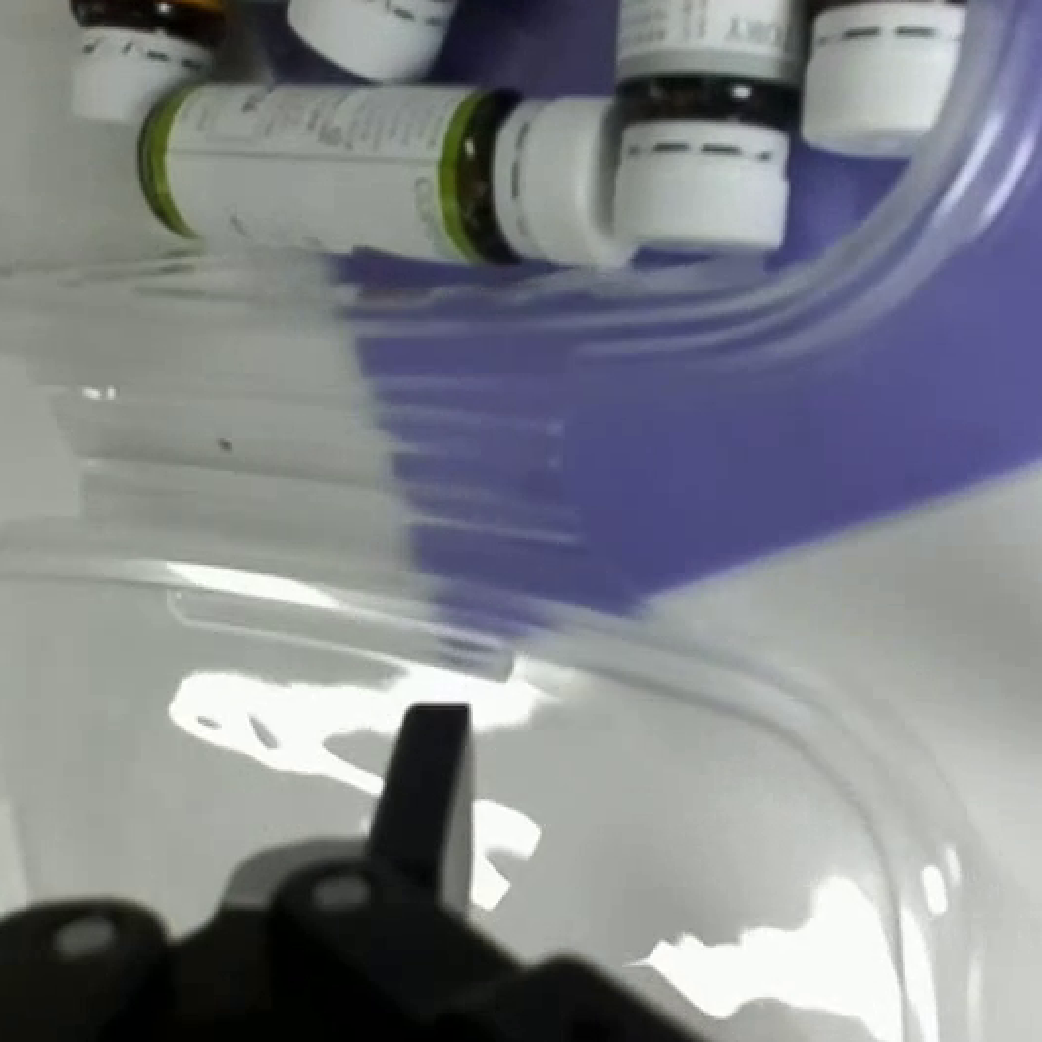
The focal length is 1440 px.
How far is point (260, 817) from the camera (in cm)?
25.3
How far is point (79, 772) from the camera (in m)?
0.273
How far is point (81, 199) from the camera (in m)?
0.256
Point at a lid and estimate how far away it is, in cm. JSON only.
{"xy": [560, 134], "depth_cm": 18.7}
